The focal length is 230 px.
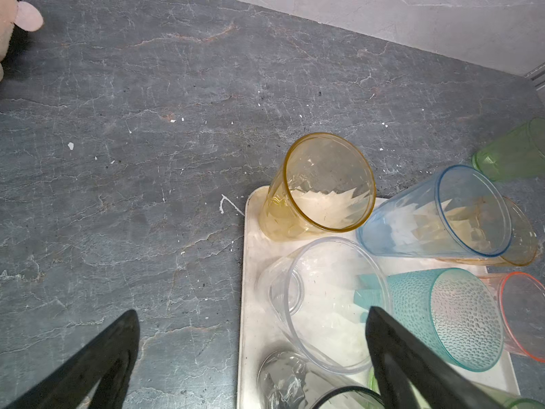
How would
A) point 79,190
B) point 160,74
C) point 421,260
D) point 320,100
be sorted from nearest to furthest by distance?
point 79,190 → point 160,74 → point 421,260 → point 320,100

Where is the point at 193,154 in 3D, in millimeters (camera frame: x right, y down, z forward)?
(-113, -67, 313)

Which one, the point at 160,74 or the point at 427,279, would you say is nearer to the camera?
the point at 427,279

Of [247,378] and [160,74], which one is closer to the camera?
[247,378]

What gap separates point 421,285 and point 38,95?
498 mm

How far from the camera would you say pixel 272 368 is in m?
0.233

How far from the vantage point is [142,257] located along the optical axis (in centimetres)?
26.2

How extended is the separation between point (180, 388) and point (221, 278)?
110 millimetres

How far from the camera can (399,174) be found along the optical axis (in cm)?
41.1

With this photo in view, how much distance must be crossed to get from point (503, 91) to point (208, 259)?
0.750 metres

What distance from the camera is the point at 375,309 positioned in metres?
0.099

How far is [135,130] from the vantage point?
0.979ft

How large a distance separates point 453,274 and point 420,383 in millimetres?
207

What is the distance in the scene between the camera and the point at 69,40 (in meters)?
0.305

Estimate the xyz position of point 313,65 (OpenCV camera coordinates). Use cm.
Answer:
(7.4, -24.3, 42.5)

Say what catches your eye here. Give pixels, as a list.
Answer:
- clear tumbler [326,301]
- amber tumbler [316,184]

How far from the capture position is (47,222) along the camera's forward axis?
24.3cm

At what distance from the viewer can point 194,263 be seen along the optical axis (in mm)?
277
